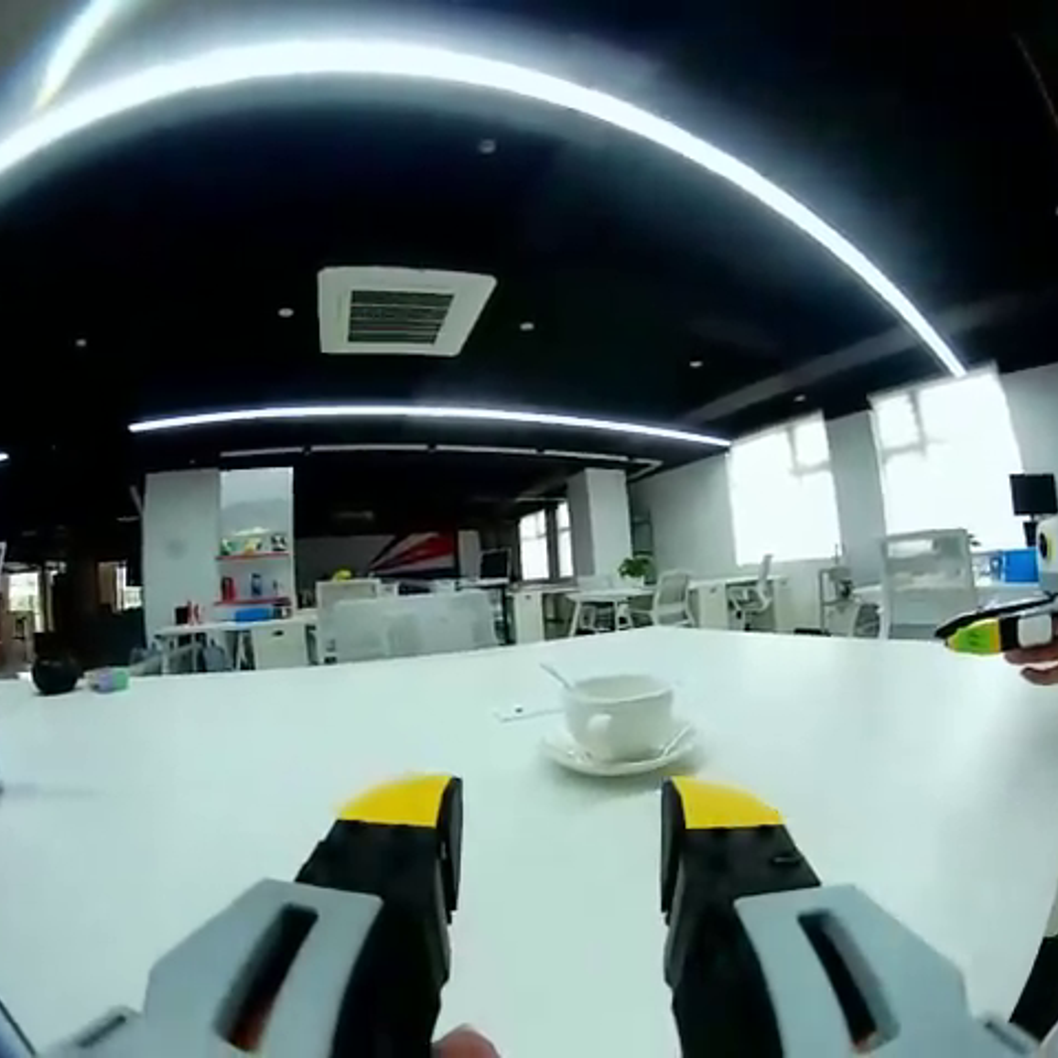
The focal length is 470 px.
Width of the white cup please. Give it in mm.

92

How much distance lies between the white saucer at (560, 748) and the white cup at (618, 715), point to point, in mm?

70

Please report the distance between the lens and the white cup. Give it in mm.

352

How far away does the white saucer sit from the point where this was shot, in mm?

388

